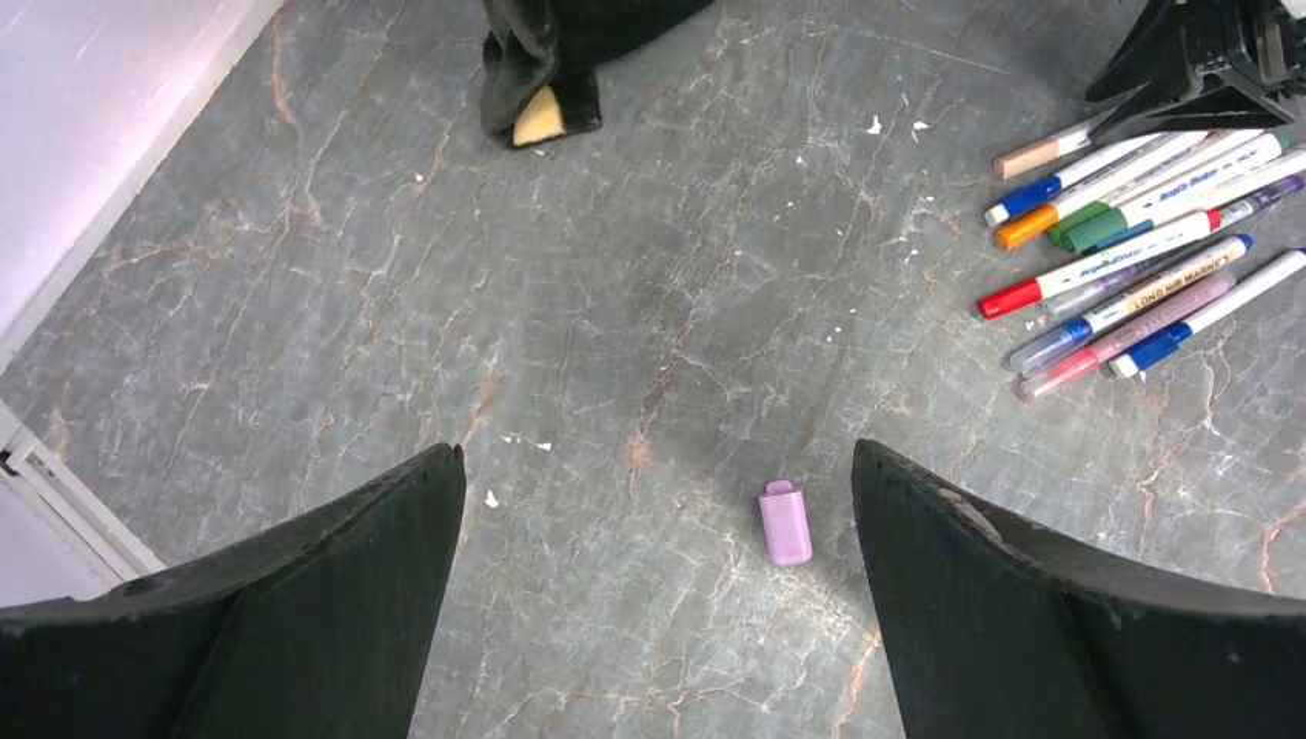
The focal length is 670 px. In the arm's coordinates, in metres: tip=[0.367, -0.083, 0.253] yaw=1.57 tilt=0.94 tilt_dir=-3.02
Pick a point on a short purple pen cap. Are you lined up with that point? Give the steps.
Short purple pen cap: pixel (781, 499)
Going straight down, the gripper lands at: (727, 421)
Gap right in the image ≈ 0.030 m
Gap up in the image ≈ -0.043 m
Image right, in the arm's axes = (cos(yaw), sin(yaw)) = (cos(1.57), sin(1.57)) = (0.001, 1.000)
Image up, in the arm's axes = (-sin(yaw), cos(yaw)) = (-1.000, 0.001)
Move = gap right * image right + gap up * image up = 0.030 * (0.001, 1.000) + (-0.043) * (-1.000, 0.001) = (0.043, 0.030) m
Goal = tip + move = (0.367, -0.083) + (0.043, 0.030) = (0.410, -0.053) m
Distance to move = sqrt(0.043^2 + 0.030^2) = 0.052 m
Lined up (within 0.02 m)? 0.052 >= 0.02, so no
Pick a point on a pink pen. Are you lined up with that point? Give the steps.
Pink pen: pixel (1172, 311)
Going straight down, the gripper lands at: (727, 421)
Gap right in the image ≈ 0.236 m
Gap up in the image ≈ 0.056 m
Image right, in the arm's axes = (cos(yaw), sin(yaw)) = (cos(1.57), sin(1.57)) = (0.001, 1.000)
Image up, in the arm's axes = (-sin(yaw), cos(yaw)) = (-1.000, 0.001)
Move = gap right * image right + gap up * image up = 0.236 * (0.001, 1.000) + 0.056 * (-1.000, 0.001) = (-0.056, 0.236) m
Goal = tip + move = (0.367, -0.083) + (-0.056, 0.236) = (0.311, 0.153) m
Distance to move = sqrt((-0.056)^2 + 0.236^2) = 0.243 m
Lined up (within 0.02 m)? 0.243 >= 0.02, so no
